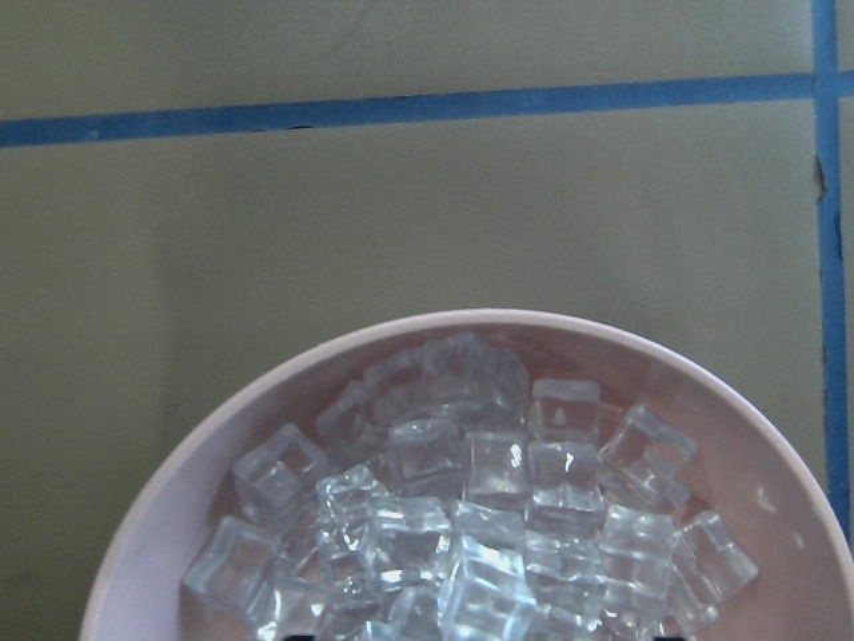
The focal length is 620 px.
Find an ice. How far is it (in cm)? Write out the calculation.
Position in the image: (497, 481)
Edge pixels: (496, 433), (496, 508)
Apparent size = 508 - 433 = 75 px
Physical size ≈ 2.4 cm
Depth = focal length × physical size / apparent size = 620 × 2.4 / 75 = 19.8 cm
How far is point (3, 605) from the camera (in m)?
0.24
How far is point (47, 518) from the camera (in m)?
0.24
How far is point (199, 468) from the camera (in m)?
0.16
